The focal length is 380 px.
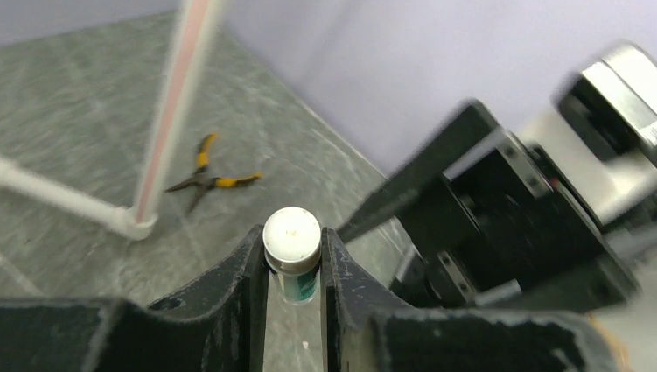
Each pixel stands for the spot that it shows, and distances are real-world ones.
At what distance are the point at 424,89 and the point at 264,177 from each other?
36.9 centimetres

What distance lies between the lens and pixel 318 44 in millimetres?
820

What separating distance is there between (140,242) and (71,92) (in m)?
0.27

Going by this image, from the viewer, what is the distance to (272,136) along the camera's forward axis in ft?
2.42

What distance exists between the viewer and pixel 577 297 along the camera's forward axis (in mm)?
181

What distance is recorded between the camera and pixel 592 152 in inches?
7.46

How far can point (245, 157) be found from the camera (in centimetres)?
66.9

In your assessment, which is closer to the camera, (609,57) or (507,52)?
(609,57)

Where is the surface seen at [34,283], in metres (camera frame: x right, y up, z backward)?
(-0.327, -0.108, -0.401)

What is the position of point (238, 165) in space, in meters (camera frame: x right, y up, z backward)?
(-0.157, 0.035, -0.650)

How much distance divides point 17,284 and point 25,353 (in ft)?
1.60

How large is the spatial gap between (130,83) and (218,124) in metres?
0.16

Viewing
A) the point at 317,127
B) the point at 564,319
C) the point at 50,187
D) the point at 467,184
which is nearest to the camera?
the point at 564,319

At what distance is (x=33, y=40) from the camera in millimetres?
579

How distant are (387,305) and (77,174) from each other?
548 millimetres

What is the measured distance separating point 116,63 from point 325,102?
1.435 feet

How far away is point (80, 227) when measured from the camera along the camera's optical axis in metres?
0.46

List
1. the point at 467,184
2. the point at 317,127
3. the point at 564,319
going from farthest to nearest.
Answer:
the point at 317,127 > the point at 467,184 > the point at 564,319

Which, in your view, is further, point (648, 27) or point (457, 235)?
point (648, 27)

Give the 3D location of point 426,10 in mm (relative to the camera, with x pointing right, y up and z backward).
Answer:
(178, 320, -695)

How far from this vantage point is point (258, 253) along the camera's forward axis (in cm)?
11.5

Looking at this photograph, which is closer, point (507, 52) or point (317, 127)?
point (507, 52)

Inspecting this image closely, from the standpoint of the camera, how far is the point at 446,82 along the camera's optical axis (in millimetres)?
745
